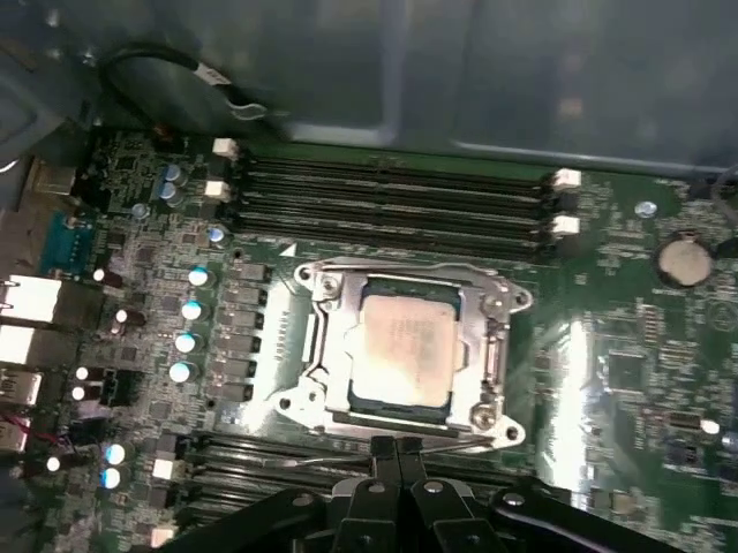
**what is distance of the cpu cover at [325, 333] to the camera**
19.2 cm

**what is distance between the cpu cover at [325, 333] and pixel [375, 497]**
9.3 cm

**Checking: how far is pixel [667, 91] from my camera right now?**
15.3 cm

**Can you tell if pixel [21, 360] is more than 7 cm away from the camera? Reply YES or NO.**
YES

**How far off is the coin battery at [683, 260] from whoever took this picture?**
19.0 cm

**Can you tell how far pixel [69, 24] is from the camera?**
15.5 cm

